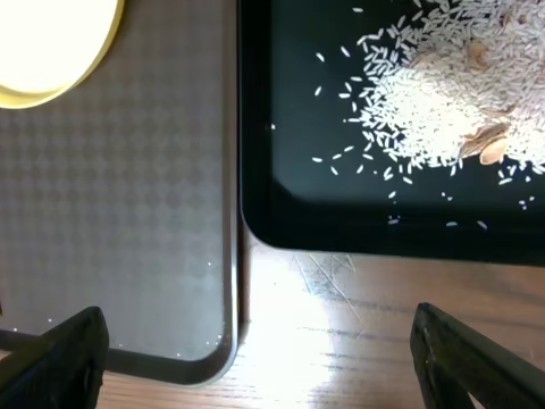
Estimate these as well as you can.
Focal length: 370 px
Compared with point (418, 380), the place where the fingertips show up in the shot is higher.
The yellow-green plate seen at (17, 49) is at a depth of 28.2 cm.
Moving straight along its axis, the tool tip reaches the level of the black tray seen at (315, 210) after 15.2 cm.
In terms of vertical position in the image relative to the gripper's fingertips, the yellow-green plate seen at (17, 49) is further up.
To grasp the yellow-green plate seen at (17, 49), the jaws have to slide left.
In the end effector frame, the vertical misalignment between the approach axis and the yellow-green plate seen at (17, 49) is 6.2 cm up.
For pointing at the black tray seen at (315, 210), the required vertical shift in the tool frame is down.
